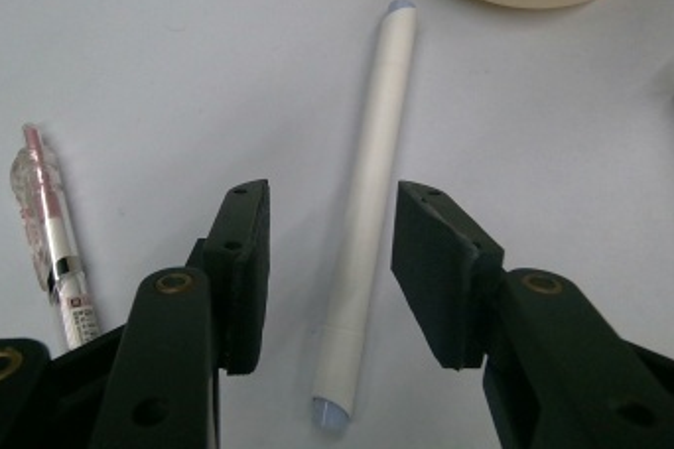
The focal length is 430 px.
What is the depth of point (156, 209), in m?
0.15
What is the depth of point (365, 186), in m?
0.15
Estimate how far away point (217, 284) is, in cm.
7.7
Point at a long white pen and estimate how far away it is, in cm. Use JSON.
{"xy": [369, 203], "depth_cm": 14.7}
